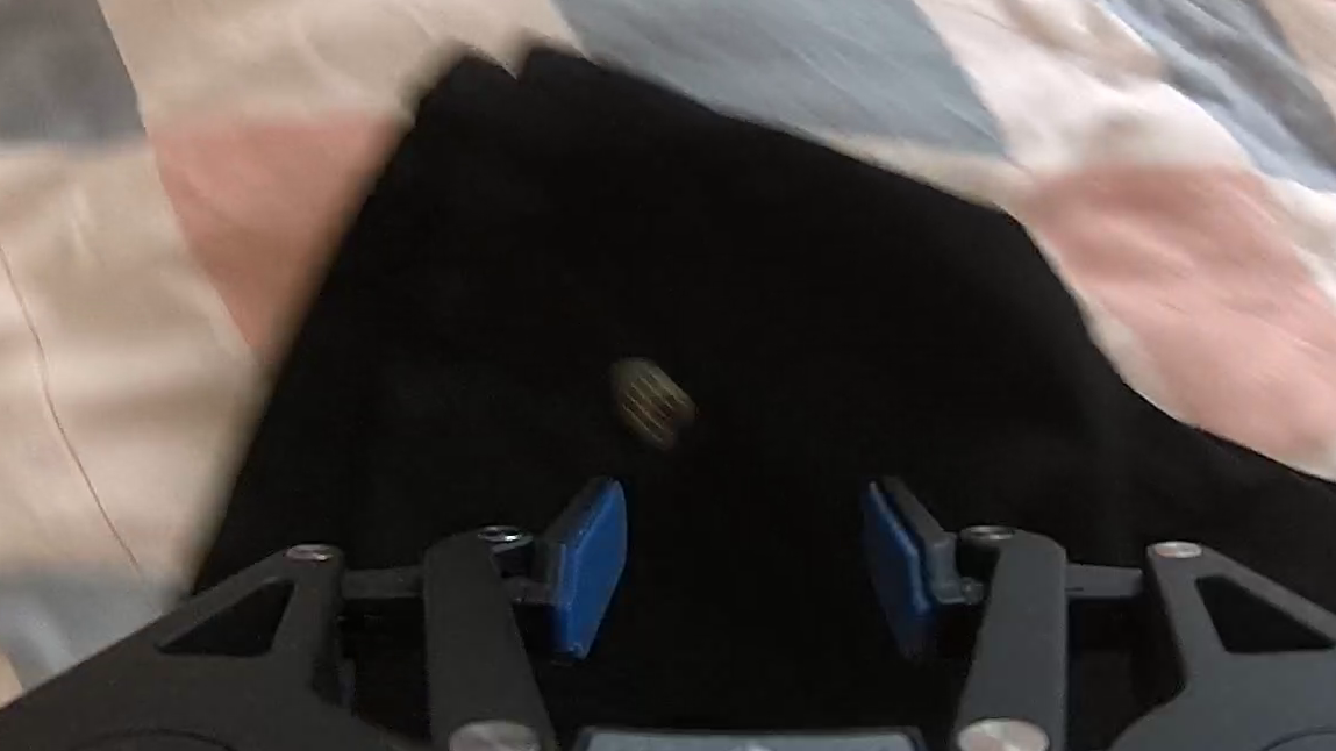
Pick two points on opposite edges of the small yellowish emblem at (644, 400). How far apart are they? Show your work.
Real size ≈ 2.2 cm
Endpoints: (611, 368), (682, 435)
Apparent size = √((682 - 611)² + (435 - 368)²) = 98 px
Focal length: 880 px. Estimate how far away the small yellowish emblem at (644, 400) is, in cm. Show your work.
Distance from the camera = focal length × real size / apparent size = 880 × 2.2 / 98 = 19.8 cm
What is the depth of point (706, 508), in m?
0.195
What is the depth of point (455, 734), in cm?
6.2
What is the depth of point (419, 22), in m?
0.207
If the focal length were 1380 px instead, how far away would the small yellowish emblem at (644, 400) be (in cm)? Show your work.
Distance from the camera = focal length × real size / apparent size = 1380 × 2.2 / 98 = 31.0 cm
